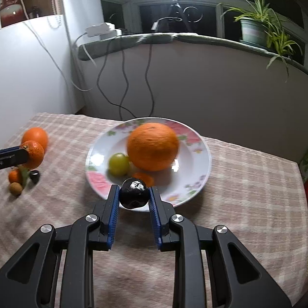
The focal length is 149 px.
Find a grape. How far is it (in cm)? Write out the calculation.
Pixel: (118, 164)
Endpoints: (119, 152), (119, 177)
Size in pixels = 177 − 152 = 25 px
Real size ≈ 3.4 cm
Depth = focal length × real size ÷ size in pixels = 149 × 3.4 ÷ 25 = 20.3 cm
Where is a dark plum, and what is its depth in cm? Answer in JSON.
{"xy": [35, 176], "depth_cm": 22.6}
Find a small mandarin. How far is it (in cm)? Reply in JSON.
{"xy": [14, 176], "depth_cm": 21.7}
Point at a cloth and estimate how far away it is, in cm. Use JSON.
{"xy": [240, 193], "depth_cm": 17.0}
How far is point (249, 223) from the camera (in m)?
0.134
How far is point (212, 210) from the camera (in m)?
0.162
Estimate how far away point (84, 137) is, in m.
0.313
